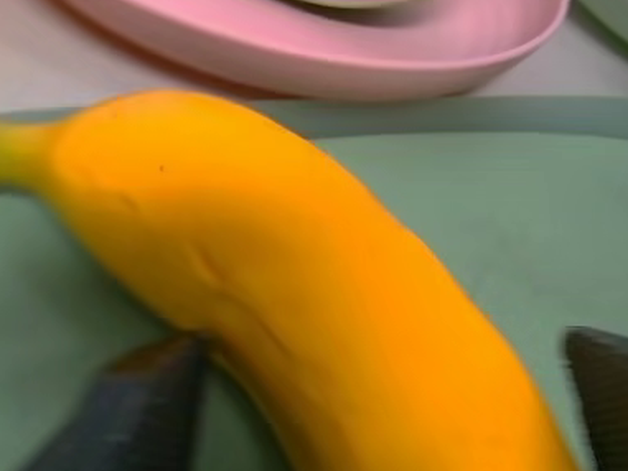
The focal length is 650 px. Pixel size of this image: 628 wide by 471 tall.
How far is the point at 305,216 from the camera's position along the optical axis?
99 millimetres

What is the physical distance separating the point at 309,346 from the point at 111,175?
0.139ft

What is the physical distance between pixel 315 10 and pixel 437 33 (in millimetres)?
39

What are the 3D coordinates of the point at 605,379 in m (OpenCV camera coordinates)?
(0.042, 0.021, 0.090)

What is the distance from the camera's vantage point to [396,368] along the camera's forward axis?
8.7 centimetres

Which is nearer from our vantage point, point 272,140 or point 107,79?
point 272,140

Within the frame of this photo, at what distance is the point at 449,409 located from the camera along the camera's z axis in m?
0.08

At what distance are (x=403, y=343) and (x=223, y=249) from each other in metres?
0.03

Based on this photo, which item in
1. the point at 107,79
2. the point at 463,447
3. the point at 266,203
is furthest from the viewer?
the point at 107,79

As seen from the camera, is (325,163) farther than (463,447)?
Yes

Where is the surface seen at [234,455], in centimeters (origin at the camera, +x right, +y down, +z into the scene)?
(-1.3, 3.6, 10.3)

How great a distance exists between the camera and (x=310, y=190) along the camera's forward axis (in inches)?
4.03

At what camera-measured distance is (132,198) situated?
10.3cm

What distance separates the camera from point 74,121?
113mm

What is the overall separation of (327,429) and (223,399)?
0.093 ft

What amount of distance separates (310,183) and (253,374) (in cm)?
3.1

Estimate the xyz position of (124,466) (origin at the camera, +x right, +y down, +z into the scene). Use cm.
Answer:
(-2.0, 2.4, 6.6)

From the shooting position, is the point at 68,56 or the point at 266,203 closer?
the point at 266,203

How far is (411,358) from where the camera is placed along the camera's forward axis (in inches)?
3.45

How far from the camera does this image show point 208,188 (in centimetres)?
10.1

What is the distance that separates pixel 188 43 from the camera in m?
0.15

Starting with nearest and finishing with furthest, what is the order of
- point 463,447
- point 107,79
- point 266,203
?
point 463,447
point 266,203
point 107,79

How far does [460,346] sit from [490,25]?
15.3 cm
